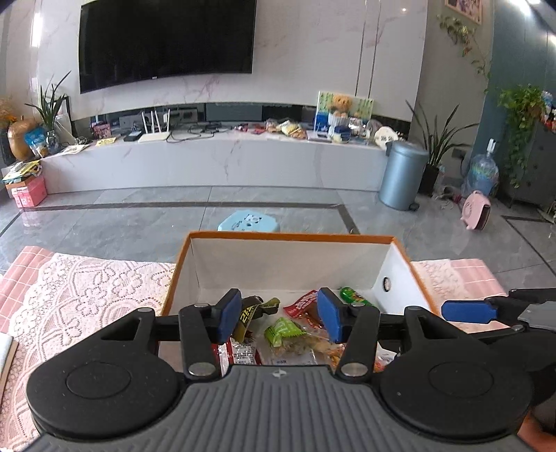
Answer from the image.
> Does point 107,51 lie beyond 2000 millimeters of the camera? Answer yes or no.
no
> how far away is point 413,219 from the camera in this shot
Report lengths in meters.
The camera is 1.420 meters from point 413,219.
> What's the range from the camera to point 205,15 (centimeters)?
The camera is 104.6 centimeters from point 205,15.
